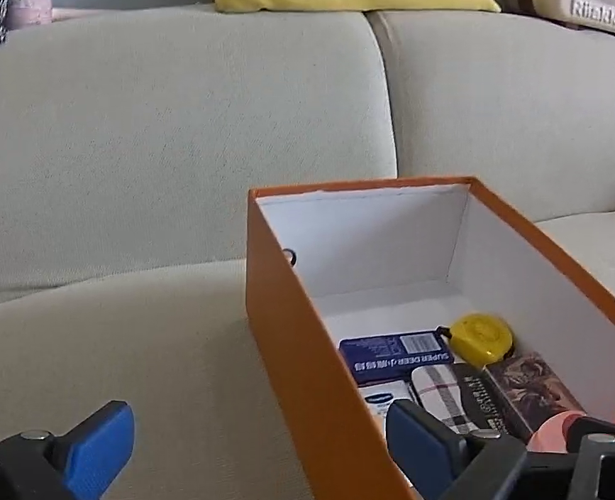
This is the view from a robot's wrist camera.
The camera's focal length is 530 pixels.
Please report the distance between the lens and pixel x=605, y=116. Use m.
about 0.714 m
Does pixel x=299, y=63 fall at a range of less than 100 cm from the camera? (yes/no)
yes
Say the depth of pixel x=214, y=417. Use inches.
about 14.8 in
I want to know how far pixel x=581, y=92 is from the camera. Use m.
about 0.700 m
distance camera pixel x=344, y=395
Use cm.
about 25.5 cm
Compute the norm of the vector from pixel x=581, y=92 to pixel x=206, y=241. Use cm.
about 57.5 cm
